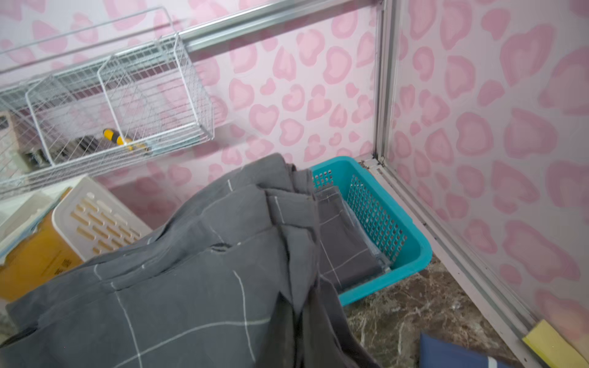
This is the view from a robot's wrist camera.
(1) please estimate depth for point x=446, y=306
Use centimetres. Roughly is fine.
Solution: 33 cm
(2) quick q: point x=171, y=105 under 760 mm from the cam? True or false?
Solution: true
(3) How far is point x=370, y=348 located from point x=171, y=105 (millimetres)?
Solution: 561 mm
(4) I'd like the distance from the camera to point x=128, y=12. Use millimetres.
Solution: 347 mm
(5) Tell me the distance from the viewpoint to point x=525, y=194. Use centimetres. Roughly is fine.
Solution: 30 cm
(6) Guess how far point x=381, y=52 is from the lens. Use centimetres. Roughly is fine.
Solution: 46 cm
